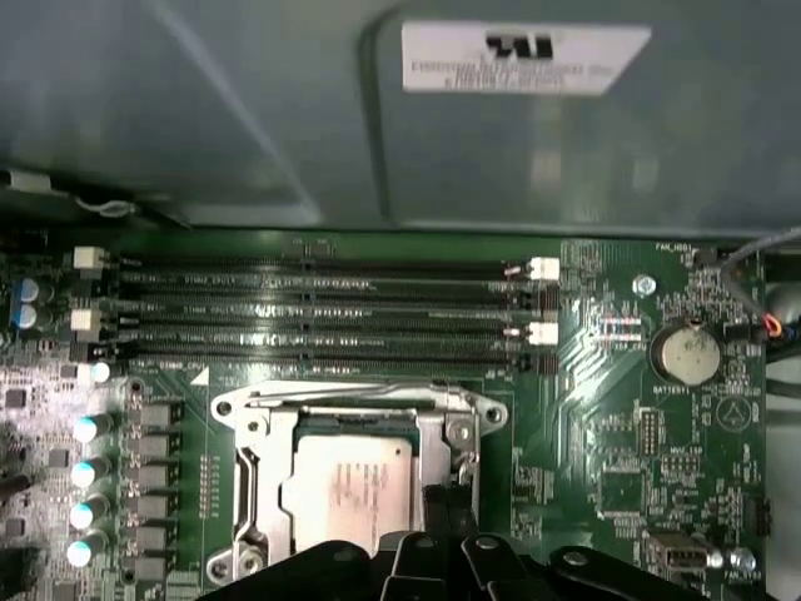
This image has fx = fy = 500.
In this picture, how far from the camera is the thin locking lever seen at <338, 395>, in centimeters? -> 17.1 centimeters
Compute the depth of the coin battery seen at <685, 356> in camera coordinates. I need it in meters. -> 0.167 meters
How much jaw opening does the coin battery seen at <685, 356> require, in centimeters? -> 2.3 centimeters
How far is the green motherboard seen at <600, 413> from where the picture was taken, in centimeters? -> 17.2 centimeters
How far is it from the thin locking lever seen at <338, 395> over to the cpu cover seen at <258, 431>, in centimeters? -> 2.9 centimeters
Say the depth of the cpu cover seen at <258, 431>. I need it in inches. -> 6.6 inches
